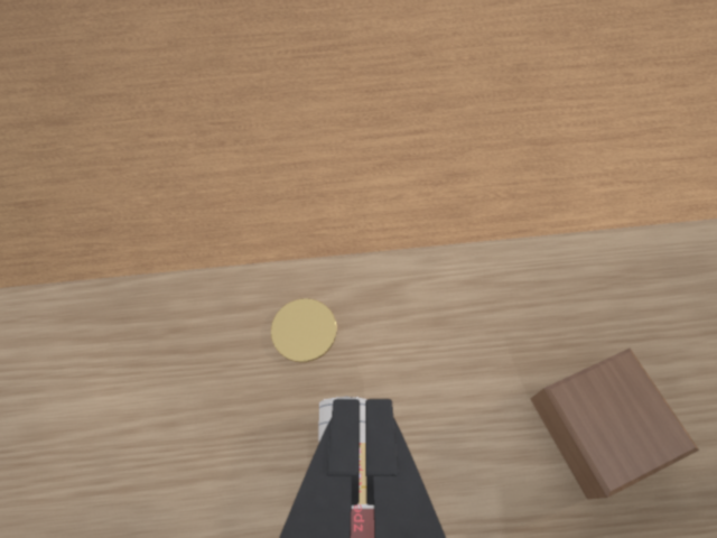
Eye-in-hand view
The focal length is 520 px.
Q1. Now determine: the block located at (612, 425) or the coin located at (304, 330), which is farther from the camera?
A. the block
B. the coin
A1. B

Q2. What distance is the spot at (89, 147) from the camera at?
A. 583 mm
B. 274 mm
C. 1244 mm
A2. C

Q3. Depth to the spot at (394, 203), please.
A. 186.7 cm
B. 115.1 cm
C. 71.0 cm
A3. B

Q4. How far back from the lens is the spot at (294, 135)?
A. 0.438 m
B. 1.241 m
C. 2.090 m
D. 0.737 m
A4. B

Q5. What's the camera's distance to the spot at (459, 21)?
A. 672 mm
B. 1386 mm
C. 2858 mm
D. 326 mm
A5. B

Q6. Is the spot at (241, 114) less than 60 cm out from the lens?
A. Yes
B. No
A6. B

